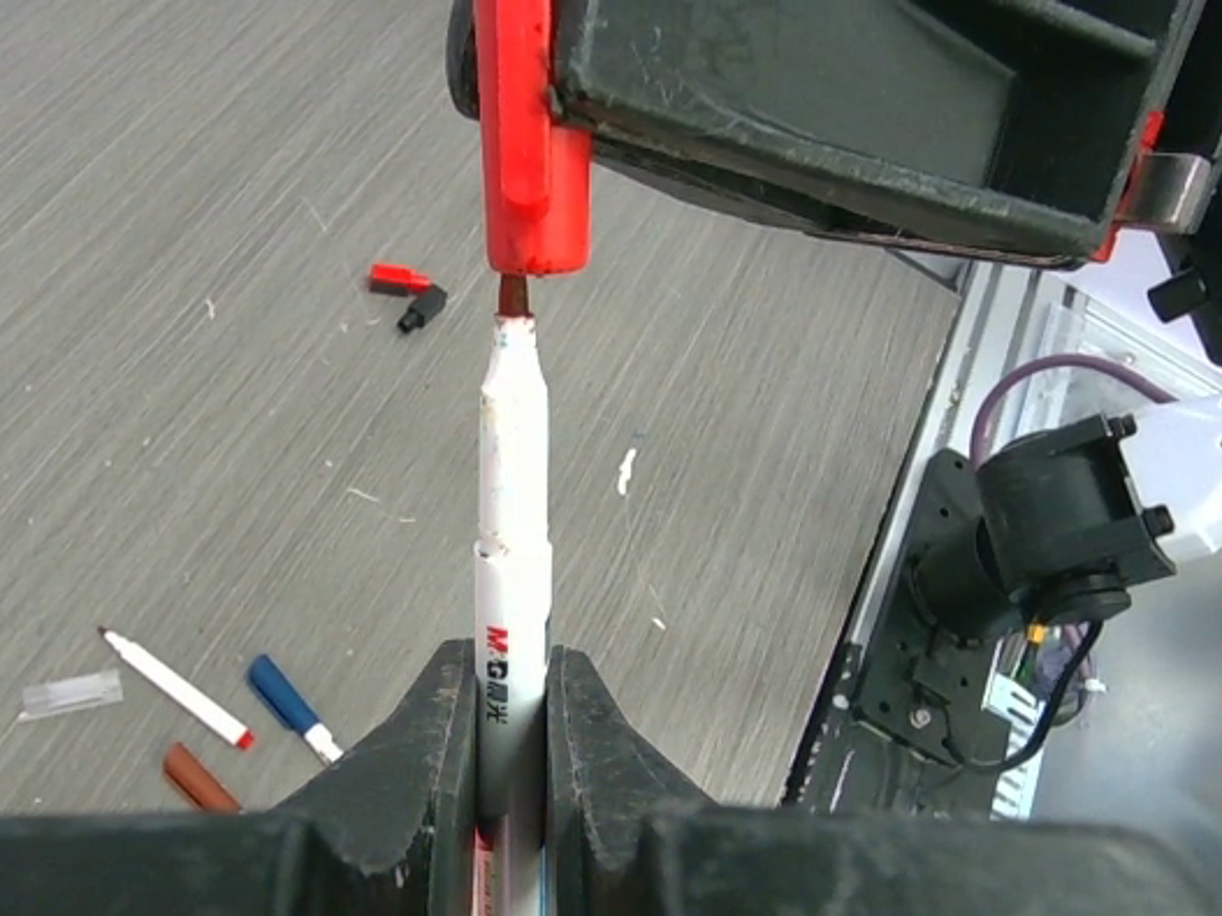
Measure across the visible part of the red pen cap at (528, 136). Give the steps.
Actual size: about 1.1 cm
Edge pixels: (482, 139), (587, 134)
Size in pixels = sqrt((587 - 482)^2 + (139 - 134)^2) = 105 px
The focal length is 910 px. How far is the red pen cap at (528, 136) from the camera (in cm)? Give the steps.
Depth = focal length * actual size / size in pixels = 910 * 1.1 / 105 = 9.5 cm
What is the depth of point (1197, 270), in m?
0.224
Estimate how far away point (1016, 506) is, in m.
0.430
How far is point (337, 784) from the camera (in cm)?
8.8
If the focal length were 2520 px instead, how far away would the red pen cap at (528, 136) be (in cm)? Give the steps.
Depth = focal length * actual size / size in pixels = 2520 * 1.1 / 105 = 26.4 cm
